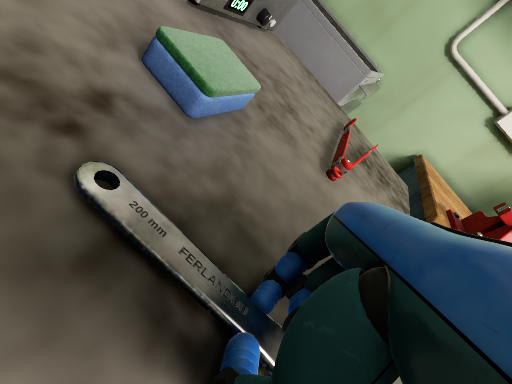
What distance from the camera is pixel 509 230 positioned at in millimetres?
667

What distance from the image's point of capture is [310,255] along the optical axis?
15.9cm

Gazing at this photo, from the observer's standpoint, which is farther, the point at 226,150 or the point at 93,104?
the point at 226,150

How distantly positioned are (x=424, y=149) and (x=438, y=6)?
22.43 inches

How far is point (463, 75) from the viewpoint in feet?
3.964

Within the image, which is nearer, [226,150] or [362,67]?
[226,150]

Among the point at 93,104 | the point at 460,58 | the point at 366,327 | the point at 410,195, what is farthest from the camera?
the point at 460,58

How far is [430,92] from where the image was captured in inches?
50.12

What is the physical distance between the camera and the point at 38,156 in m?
0.133

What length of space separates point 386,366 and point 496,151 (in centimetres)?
154.1

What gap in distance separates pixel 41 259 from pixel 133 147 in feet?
0.272

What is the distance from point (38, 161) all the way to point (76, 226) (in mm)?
35

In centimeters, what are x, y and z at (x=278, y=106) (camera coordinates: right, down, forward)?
(3.0, -11.3, 39.3)

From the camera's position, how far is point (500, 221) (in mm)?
713

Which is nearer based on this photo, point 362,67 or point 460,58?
point 362,67

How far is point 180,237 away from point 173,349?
50 mm

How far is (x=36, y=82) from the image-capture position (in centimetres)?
15.6

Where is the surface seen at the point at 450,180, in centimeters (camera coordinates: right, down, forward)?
(88.5, -5.2, 135.1)

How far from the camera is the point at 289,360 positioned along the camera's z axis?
3.30 inches

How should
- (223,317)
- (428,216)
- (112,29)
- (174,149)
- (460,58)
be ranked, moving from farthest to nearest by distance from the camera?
(460,58) → (428,216) → (112,29) → (174,149) → (223,317)

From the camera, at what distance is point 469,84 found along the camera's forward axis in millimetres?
1210

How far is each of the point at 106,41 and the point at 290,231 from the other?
199mm

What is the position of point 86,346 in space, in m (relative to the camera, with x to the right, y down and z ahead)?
(-0.060, 0.055, 0.105)
